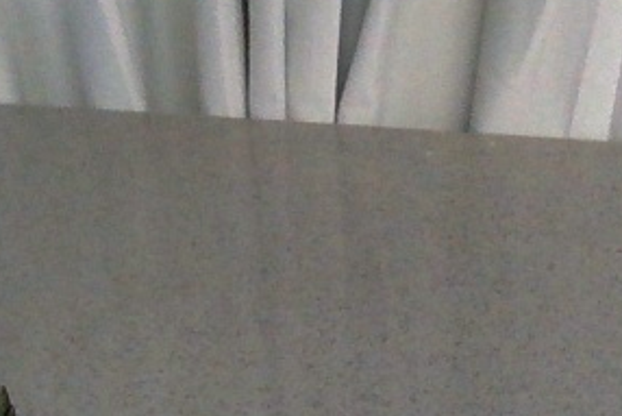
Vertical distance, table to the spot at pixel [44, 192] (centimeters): 0.0
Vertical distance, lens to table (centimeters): 29.9
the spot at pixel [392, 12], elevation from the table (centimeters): 9.7
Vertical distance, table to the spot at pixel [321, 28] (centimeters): 8.4
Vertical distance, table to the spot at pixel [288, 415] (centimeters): 0.0
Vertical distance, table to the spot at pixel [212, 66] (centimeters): 4.6
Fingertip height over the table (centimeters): 22.7
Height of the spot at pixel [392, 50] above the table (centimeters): 6.5
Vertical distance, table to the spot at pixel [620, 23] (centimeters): 9.9
